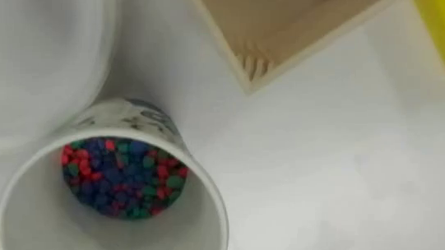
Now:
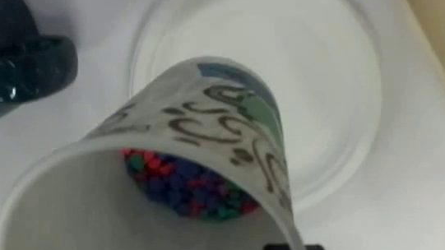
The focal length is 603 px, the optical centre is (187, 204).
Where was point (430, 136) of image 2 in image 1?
[171, 41]
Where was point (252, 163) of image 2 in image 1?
moved
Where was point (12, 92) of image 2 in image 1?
out of view
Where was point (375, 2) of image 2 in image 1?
out of view
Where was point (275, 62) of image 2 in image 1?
out of view
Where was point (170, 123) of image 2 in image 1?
moved
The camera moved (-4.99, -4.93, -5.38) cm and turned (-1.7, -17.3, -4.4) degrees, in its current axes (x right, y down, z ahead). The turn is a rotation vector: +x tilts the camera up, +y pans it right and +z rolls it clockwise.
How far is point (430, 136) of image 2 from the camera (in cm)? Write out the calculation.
Same point in image 1: (171, 41)
Lens distortion: small
Corrected for the turn = (171, 41) rotated by (1.7, 17.3, 4.4) degrees = (372, 21)
Parallax in y = 21 − 136 = -115 px
Pixels from centre = 21 − 204 = -183 px
Depth = (focal length × move down − pixels from centre × move ahead) / parallax = (603 × (-4.93) − (-183) × (-5.38)) / (-115) = (-2972.79 − 984.54) / (-115) = -3957.33 / (-115) = 34.4 cm
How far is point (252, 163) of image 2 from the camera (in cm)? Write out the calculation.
Same point in image 1: it moved, so can't triangulate
Depth by eye ≈ 14.8 cm
